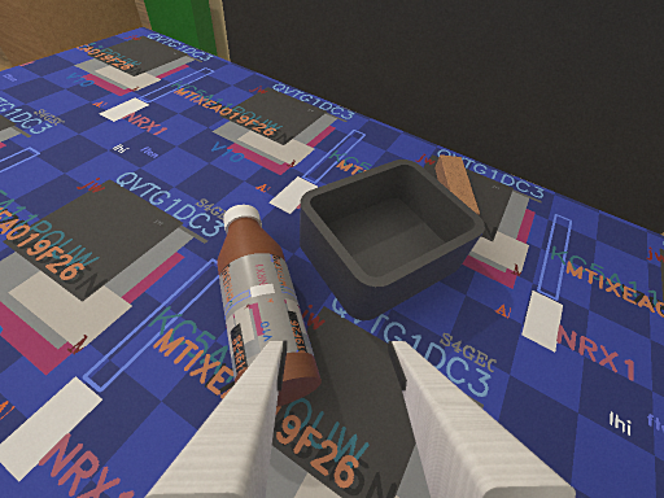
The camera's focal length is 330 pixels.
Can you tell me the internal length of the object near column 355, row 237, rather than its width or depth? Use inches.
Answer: 4.4 in
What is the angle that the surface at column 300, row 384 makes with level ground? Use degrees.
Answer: 90 degrees
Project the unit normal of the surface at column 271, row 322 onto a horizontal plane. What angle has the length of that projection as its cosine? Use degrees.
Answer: 83 degrees
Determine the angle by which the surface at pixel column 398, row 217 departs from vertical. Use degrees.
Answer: 90 degrees
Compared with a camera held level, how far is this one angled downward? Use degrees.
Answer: 51 degrees
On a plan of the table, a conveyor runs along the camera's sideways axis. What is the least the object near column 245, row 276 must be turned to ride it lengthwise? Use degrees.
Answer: 72 degrees
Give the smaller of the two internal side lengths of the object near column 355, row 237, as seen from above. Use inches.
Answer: 3.6 in
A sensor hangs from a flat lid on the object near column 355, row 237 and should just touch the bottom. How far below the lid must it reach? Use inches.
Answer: 1.7 in
